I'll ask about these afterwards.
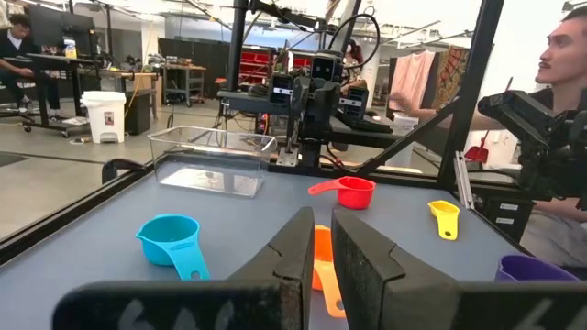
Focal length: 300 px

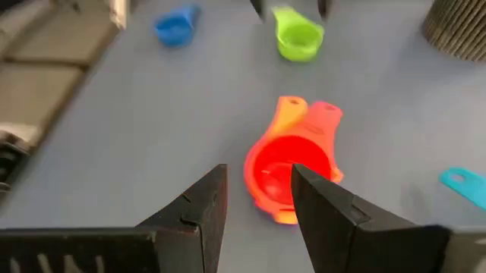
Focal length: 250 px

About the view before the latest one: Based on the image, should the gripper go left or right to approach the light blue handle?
left
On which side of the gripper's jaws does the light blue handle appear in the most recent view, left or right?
right
